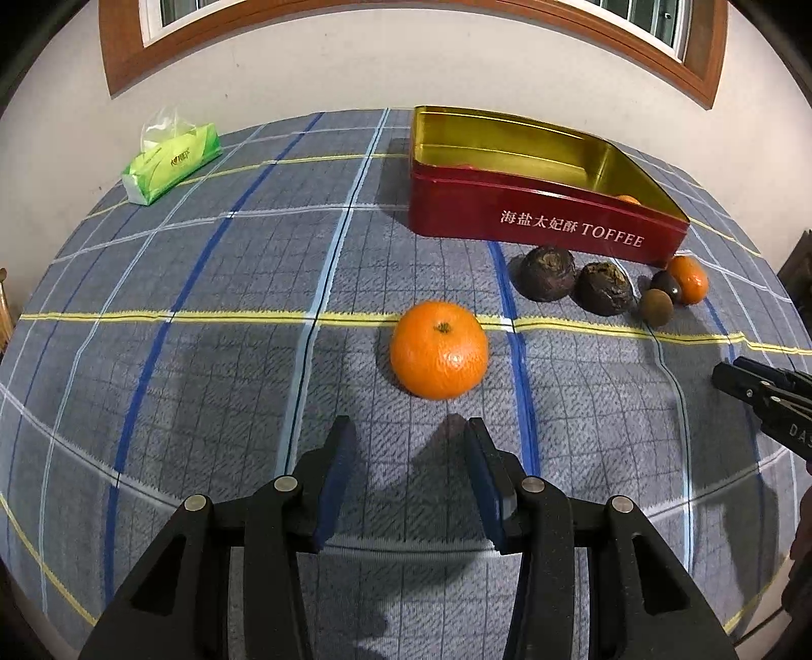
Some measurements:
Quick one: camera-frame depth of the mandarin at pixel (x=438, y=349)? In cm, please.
11.6 centimeters
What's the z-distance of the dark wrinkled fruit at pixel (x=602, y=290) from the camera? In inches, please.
6.0 inches
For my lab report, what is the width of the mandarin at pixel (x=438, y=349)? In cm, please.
3.9 centimeters
